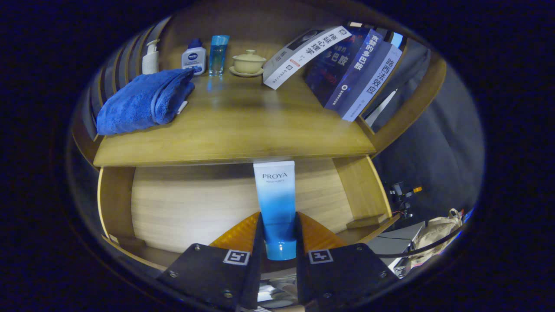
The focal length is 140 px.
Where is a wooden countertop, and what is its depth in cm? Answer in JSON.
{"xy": [243, 130], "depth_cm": 18.1}
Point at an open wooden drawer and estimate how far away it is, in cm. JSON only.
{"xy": [186, 203], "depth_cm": 19.2}
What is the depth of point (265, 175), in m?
0.133
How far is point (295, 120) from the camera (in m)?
0.221
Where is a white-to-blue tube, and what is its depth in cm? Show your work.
Pixel: (275, 203)
Edges: (260, 211), (295, 210)
Span in pixels = √((295 − 260)² + (211 − 210)²) = 35 px
Physical span ≈ 3.5 cm
Distance from the camera = focal length × physical span / span in pixels = 140 × 3.5 / 35 = 14.0 cm
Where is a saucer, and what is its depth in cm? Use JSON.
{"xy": [246, 75], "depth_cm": 26.7}
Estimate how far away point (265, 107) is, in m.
0.224
